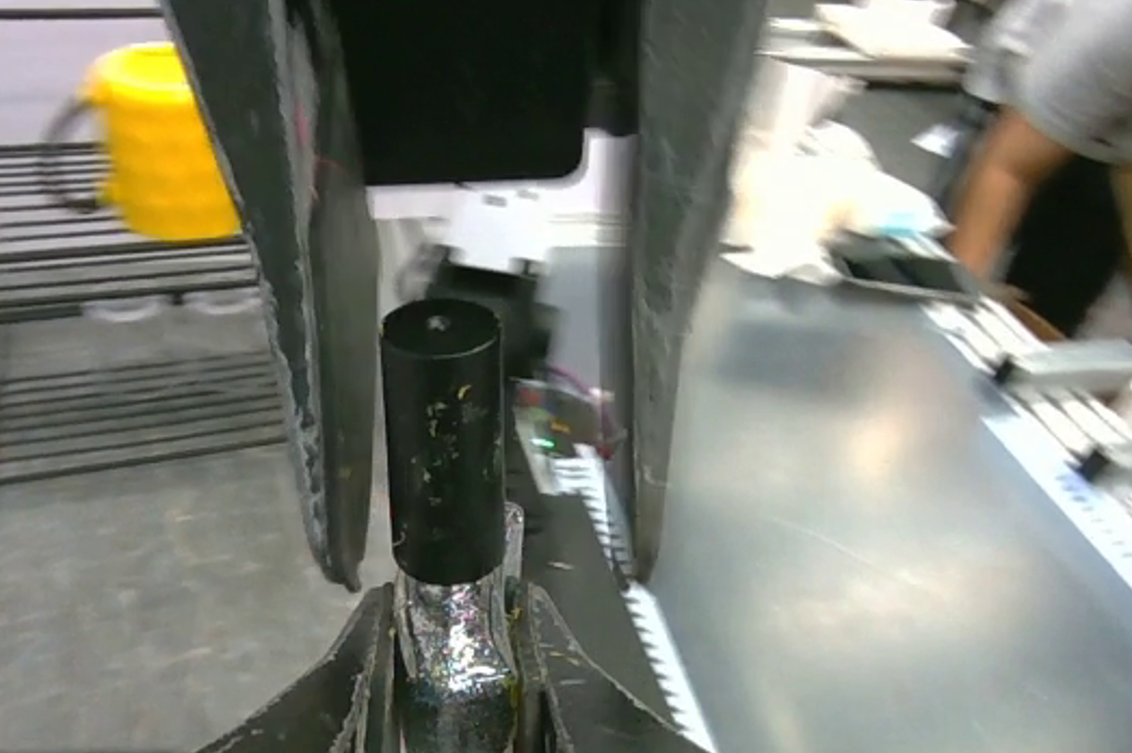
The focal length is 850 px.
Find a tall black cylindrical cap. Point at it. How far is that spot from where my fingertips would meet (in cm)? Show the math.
Where the fingertips would meet: at (461, 606), depth ≈ 14.9 cm
Tall black cylindrical cap: at (442, 345), depth ≈ 9.4 cm
Forward = object depth - fingertip depth = 9.4 - 14.9 = -5.5 cm
Right of the fingertips ≈ -0.2 cm
Down from the fingertips ≈ -3.6 cm
Distance = √(forward² + right² + down²) = √((-5.5)² + (-0.2)² + (-3.6)²) = 6.6 cm
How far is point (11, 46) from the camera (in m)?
0.641
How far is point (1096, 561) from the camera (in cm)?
58.4
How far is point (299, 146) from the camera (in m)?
0.103
